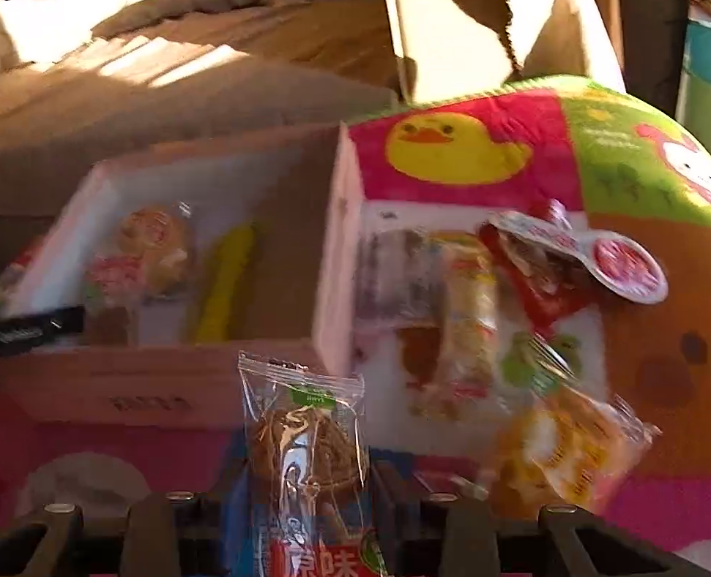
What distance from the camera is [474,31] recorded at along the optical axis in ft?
2.143

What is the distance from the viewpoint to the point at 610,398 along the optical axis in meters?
0.263

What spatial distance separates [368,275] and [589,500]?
190 millimetres

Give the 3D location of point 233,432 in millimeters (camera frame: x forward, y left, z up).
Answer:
(281, 65, -77)

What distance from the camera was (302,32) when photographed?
968 mm

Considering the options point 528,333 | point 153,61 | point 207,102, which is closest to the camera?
point 528,333

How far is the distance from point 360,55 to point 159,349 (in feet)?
2.423

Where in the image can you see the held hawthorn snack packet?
(313, 485)

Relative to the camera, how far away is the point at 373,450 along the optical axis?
264 millimetres

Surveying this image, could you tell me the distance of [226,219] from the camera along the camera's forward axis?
1.308ft

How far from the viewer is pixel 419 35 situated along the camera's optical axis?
2.213 ft

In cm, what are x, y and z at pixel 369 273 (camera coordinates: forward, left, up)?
(33.9, -0.9, 0.9)

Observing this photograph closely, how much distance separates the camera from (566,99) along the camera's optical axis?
1.644 feet

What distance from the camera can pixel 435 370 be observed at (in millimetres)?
293

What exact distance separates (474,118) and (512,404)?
30.9cm

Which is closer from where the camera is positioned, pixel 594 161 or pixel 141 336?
pixel 141 336

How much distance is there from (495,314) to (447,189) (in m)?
0.135

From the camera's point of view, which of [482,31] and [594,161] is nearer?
[594,161]
